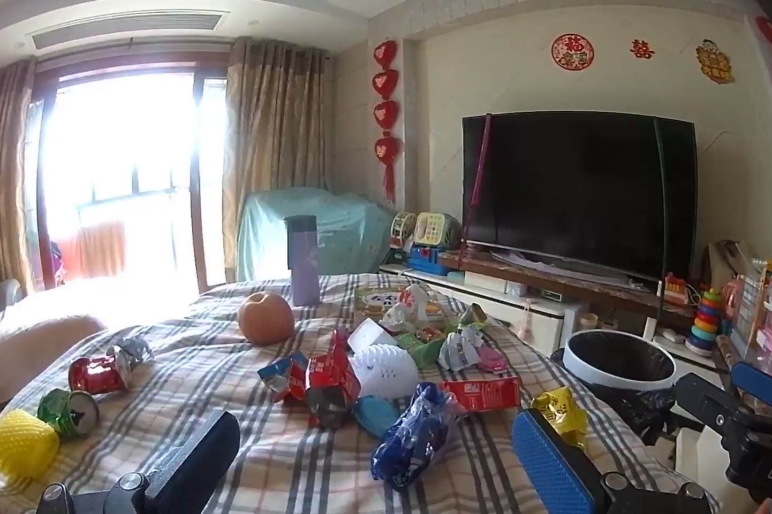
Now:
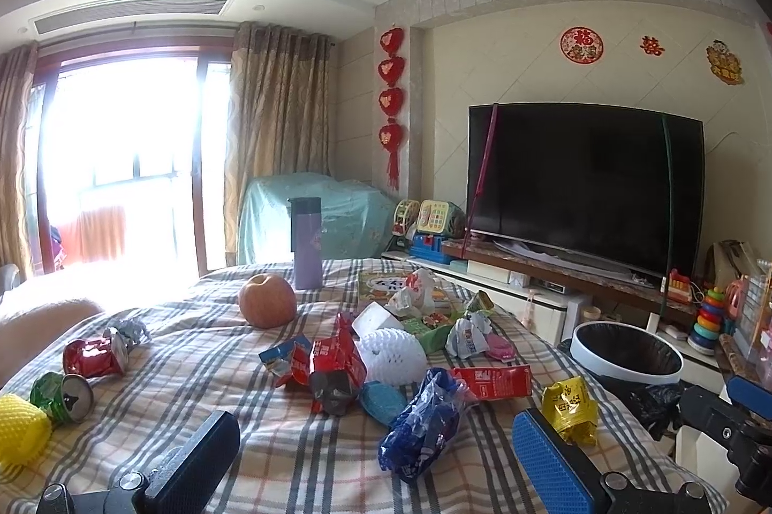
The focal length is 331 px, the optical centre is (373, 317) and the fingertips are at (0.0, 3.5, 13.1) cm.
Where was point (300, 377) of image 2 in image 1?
[297, 392]
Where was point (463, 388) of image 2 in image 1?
[452, 400]
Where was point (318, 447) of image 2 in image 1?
[315, 459]
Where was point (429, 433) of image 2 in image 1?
[418, 444]
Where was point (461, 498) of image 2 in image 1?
[450, 505]
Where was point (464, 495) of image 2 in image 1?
[453, 502]
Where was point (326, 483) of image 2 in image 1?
[322, 492]
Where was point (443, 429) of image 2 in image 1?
[431, 440]
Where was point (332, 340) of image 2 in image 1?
[327, 357]
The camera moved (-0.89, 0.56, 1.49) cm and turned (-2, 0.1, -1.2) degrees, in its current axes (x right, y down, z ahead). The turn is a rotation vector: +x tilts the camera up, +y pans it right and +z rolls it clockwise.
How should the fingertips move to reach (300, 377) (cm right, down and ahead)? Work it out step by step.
Same point in image 1: (297, 392)
Lens distortion: small
With the camera's turn undone = (297, 392) rotated by (2, -0.1, 1.2) degrees = (296, 378)
Shift in x = 296 - 300 = -4 px, too small to triangulate
Depth by eye: about 33.1 cm
Right of the camera: about -7.5 cm
Down from the camera: about 6.1 cm
Offset = (right, down, depth) - fingertips = (-7.5, 6.1, 33.1) - (0.0, 3.5, 13.1) = (-7.5, 2.6, 20.0) cm
Between the fingers? no
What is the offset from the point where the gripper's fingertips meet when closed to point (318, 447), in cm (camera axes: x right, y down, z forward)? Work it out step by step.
Same point in image 1: (315, 459)
Lens distortion: small
With the camera's turn undone = (315, 459) rotated by (2, -0.1, 1.2) degrees = (312, 444)
Shift in x = 312 - 318 = -6 px, too small to triangulate
Depth by eye: about 26.7 cm
Right of the camera: about -4.7 cm
Down from the camera: about 11.2 cm
Offset = (right, down, depth) - fingertips = (-4.7, 11.2, 26.7) - (0.0, 3.5, 13.1) = (-4.7, 7.7, 13.6) cm
Between the fingers? no
